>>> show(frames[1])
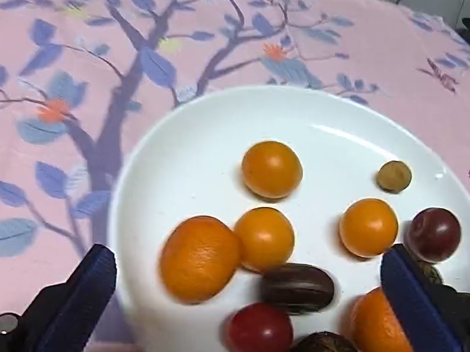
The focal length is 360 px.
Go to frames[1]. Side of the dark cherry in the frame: right.
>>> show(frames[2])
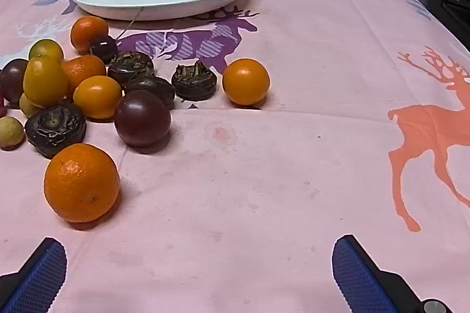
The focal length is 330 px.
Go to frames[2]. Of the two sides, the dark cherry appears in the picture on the left.
